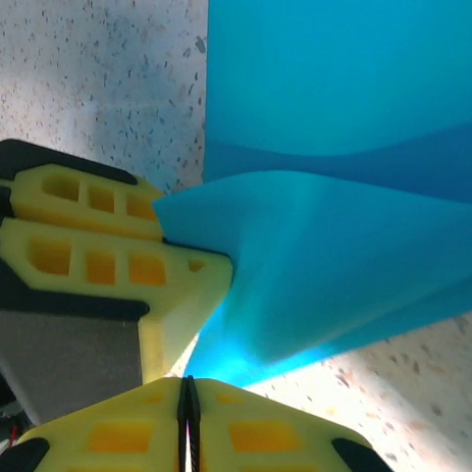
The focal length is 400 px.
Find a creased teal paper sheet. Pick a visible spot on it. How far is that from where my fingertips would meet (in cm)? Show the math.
Where the fingertips would meet: at (187, 397), depth ≈ 9.3 cm
Creased teal paper sheet: at (347, 265), depth ≈ 8.7 cm
Ahead = object depth - fingertip depth = 8.7 - 9.3 = -0.6 cm
Right of the fingertips ≈ 3.5 cm
Down from the fingertips ≈ -3.1 cm
Total distance = √(ahead² + right² + down²) = √((-0.6)² + 3.5² + (-3.1)²) = 4.7 cm
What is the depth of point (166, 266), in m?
0.100
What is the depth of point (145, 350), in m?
0.093
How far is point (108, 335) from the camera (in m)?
0.087
